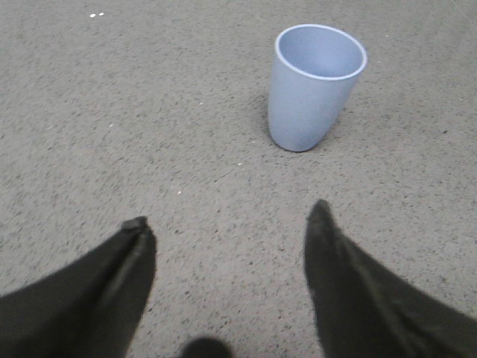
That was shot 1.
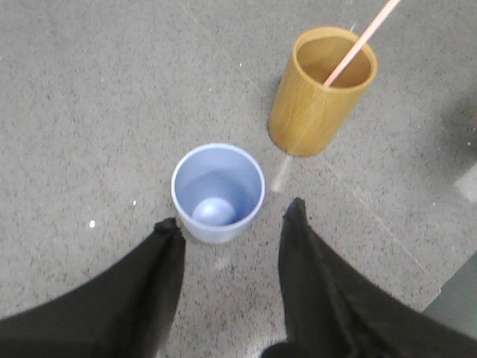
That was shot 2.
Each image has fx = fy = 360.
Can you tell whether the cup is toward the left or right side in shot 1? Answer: right
